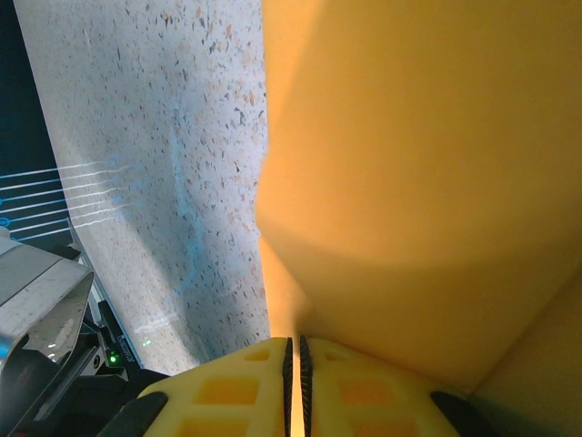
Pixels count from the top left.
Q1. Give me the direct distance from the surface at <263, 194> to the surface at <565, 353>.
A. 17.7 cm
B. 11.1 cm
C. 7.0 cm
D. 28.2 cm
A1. C.

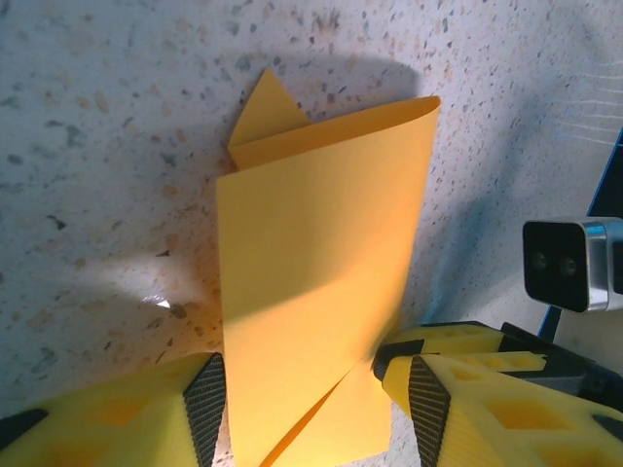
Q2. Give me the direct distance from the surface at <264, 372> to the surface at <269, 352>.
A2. 0.7 cm

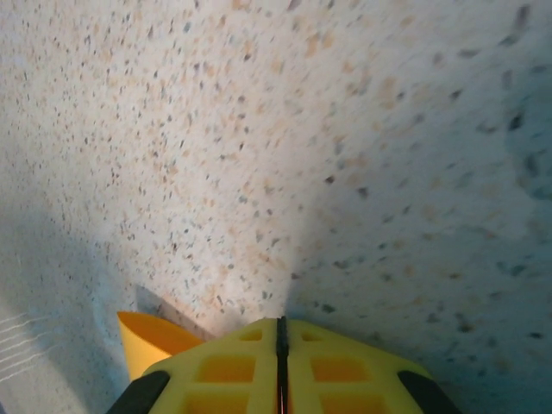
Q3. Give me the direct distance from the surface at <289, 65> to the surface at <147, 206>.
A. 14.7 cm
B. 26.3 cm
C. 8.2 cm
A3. C.

